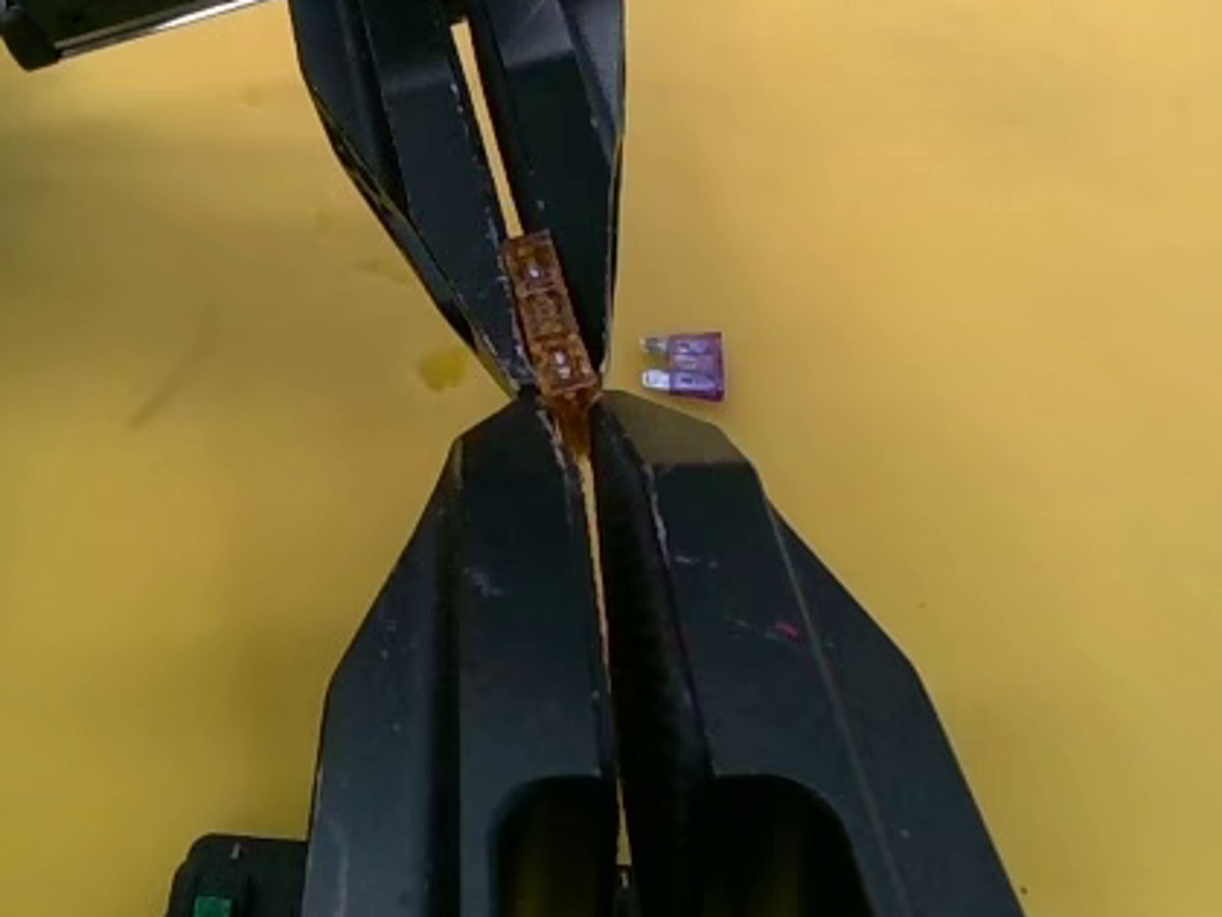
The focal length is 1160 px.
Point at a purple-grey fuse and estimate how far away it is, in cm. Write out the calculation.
Pixel: (691, 365)
Opposite edges: (644, 366), (723, 366)
Size in pixels = 723 - 644 = 79 px
Actual size: about 1.8 cm
Distance = focal length * actual size / size in pixels = 1160 * 1.8 / 79 = 26.4 cm
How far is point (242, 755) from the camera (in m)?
0.193
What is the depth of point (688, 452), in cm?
8.2
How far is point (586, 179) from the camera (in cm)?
12.6
